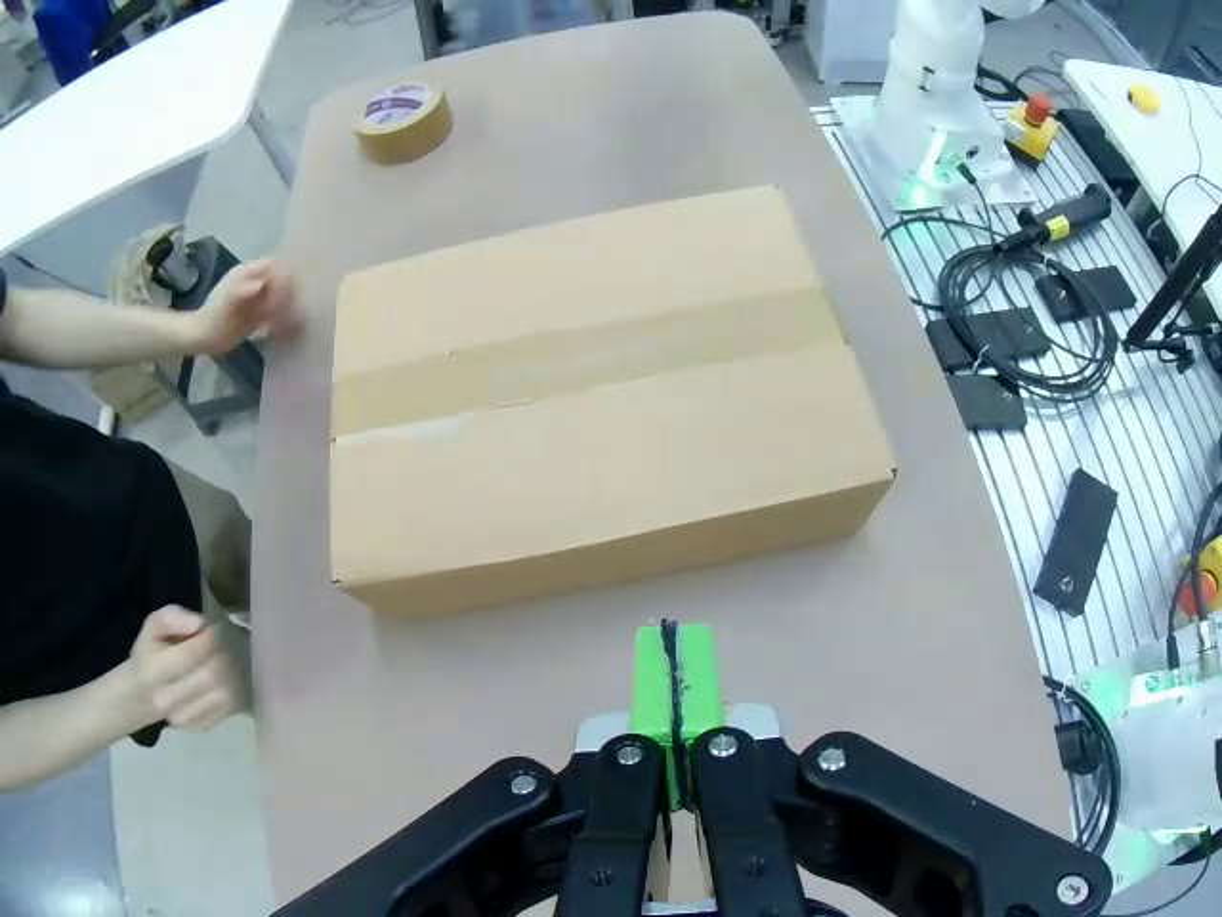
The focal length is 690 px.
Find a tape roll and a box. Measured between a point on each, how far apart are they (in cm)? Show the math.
Tape roll: at (405, 123), depth ≈ 65.9 cm
Box: at (621, 396), depth ≈ 43.3 cm
Gap in the image plane ≈ 39.4 cm
Depth gap = 65.9 - 43.3 = 22.6 cm
Total distance = sqrt(gap in the image plane^2 + depth gap^2) = sqrt(39.4^2 + 22.6^2) = 45.4 cm
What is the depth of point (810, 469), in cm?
40.2
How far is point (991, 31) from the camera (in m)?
2.137
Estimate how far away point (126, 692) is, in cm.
41.0
